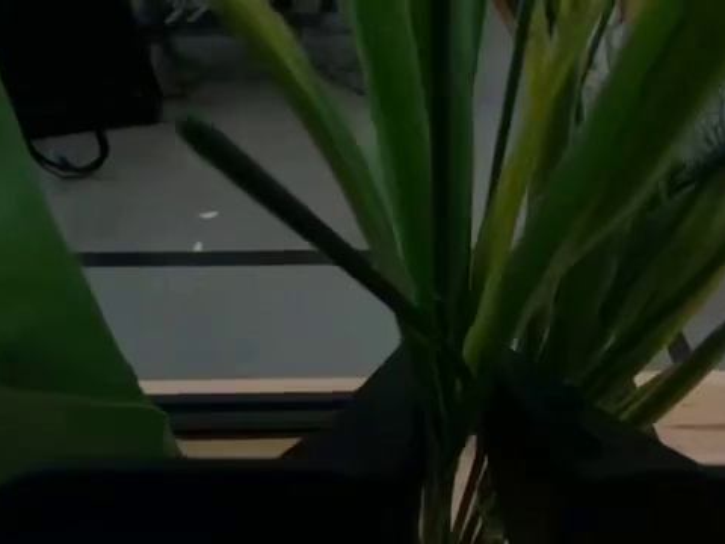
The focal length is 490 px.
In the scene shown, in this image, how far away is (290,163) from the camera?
2117 mm

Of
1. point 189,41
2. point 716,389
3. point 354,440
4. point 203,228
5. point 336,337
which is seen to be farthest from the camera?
point 189,41

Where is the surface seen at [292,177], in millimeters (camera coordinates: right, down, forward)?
(-279, -384, 2044)

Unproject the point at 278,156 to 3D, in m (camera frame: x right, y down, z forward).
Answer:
(-0.352, -0.494, 2.156)

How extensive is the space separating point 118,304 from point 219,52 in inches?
69.67

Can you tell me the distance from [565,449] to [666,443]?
25.7 cm

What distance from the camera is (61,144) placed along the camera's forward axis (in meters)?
2.190

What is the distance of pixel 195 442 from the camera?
0.294m

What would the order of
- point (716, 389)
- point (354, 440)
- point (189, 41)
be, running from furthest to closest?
point (189, 41) > point (716, 389) > point (354, 440)

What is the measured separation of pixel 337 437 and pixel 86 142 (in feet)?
8.180

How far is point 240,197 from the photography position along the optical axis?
1949 mm

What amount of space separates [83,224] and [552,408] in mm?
2057

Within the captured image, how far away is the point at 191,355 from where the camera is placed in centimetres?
142.0

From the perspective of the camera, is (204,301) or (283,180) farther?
(283,180)

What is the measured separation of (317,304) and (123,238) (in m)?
0.766

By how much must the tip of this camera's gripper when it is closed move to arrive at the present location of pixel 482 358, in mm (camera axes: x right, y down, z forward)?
(1, -3, -20)

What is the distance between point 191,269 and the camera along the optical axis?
1.671 m

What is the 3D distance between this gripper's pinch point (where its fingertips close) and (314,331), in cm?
137.7

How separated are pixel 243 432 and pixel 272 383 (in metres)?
0.033

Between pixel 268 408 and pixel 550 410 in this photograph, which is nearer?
pixel 550 410

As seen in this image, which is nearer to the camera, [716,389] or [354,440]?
[354,440]

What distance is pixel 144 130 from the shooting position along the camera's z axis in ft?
7.579

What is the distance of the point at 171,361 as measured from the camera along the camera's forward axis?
140.9 cm

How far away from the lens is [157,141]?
2247mm

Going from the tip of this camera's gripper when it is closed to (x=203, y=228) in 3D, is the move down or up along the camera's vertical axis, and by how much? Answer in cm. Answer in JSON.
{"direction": "up", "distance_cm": 17.2}

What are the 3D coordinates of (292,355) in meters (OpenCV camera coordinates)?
(-0.193, 0.236, 1.407)

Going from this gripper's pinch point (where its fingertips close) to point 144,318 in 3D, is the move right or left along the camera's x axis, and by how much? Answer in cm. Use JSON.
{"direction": "left", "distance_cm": 66.4}
